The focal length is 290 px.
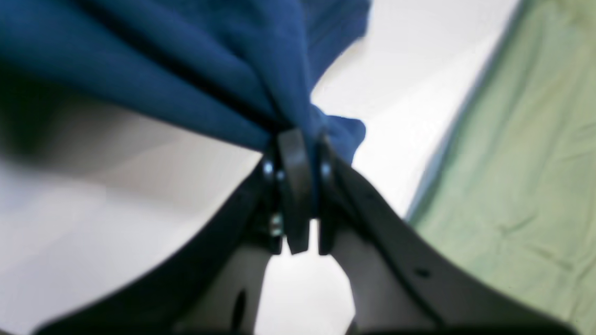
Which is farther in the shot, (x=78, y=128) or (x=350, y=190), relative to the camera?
(x=78, y=128)

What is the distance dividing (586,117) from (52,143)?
507 mm

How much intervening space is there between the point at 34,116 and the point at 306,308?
218 mm

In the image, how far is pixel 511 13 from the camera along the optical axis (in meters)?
0.27

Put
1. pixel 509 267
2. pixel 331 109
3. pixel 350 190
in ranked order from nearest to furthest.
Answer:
pixel 350 190
pixel 331 109
pixel 509 267

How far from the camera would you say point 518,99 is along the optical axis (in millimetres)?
284

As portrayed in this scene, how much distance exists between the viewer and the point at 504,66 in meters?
0.27

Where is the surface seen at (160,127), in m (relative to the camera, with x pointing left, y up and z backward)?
(0.083, 0.024, -0.178)

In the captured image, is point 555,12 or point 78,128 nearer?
point 78,128

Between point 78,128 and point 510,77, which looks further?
point 510,77

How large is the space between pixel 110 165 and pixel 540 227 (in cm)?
43.5

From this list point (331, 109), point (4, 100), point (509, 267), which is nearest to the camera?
point (4, 100)

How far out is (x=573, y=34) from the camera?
11.85 inches

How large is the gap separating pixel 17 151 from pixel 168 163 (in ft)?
0.24

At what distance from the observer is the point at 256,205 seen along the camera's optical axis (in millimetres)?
81

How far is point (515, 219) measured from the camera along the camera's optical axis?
0.31 metres

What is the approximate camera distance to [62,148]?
0.529ft

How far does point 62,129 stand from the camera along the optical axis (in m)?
0.16

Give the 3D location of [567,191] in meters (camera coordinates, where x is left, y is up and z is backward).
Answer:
(-0.329, -0.029, -0.335)

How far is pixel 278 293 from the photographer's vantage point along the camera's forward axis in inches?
8.72

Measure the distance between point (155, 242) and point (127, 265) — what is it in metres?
0.02

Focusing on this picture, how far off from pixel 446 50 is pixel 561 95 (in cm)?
17.5

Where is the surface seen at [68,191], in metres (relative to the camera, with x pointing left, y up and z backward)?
(0.128, -0.014, -0.164)
